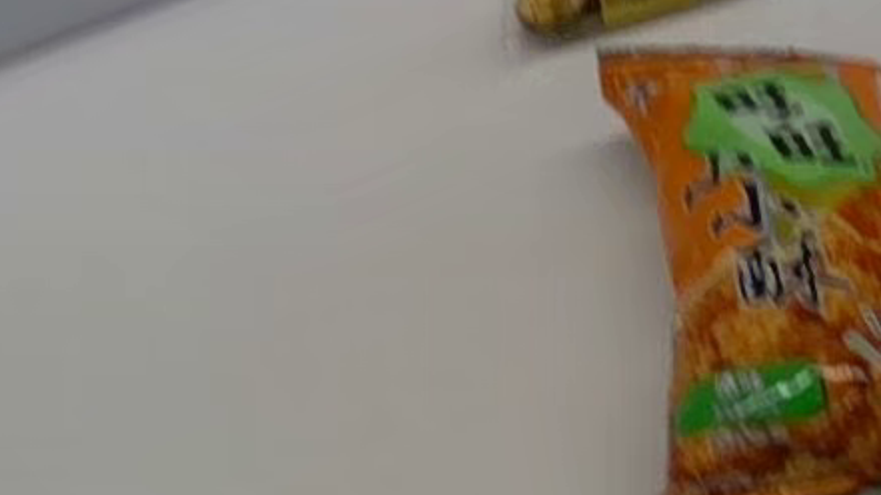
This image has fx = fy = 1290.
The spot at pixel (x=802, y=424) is 1.7 inches above the table.
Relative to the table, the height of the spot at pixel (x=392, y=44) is 0.0 inches.
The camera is 14.1 inches above the table.
